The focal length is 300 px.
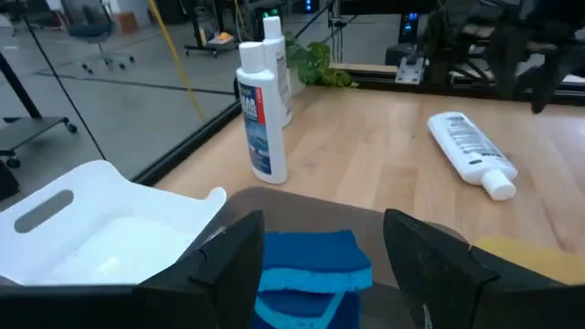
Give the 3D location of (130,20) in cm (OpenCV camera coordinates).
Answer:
(-305.7, -273.6, 545.0)

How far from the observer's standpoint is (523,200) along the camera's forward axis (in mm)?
351

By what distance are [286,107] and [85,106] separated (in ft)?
11.277

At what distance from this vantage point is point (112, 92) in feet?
11.165

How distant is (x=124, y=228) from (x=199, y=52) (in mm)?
4737

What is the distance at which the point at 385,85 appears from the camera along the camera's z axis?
2.127ft

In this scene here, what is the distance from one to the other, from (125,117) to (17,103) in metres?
1.326

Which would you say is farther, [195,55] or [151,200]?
[195,55]

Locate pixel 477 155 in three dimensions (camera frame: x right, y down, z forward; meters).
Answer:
(0.236, -0.015, 0.379)

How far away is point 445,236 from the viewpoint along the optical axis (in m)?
0.081

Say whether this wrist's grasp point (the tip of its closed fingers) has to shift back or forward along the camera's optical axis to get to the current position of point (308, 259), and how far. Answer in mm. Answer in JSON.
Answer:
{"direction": "forward", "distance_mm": 100}

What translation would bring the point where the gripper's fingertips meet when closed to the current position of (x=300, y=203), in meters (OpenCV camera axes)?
(-0.005, 0.013, 0.157)

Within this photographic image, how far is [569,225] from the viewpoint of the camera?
1.038 feet

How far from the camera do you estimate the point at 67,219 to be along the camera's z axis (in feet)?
1.049

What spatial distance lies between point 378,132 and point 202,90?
3065mm

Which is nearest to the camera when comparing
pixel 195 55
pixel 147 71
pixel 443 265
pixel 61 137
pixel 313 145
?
pixel 443 265

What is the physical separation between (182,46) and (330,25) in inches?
172.44

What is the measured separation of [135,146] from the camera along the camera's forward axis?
2322 mm

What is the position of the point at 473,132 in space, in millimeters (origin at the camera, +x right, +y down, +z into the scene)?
(260, -52, 427)

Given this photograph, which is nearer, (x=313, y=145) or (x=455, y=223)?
(x=455, y=223)

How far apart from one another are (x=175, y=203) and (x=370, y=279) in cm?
22.1

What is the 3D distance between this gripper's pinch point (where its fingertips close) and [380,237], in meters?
0.154

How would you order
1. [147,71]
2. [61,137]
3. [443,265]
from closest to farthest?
1. [443,265]
2. [61,137]
3. [147,71]

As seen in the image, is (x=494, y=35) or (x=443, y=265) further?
(x=494, y=35)

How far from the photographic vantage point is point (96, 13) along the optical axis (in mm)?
3884

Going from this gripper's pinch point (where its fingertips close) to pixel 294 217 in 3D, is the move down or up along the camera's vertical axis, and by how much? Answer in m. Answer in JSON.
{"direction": "down", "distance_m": 0.028}

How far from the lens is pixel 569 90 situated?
1.809ft
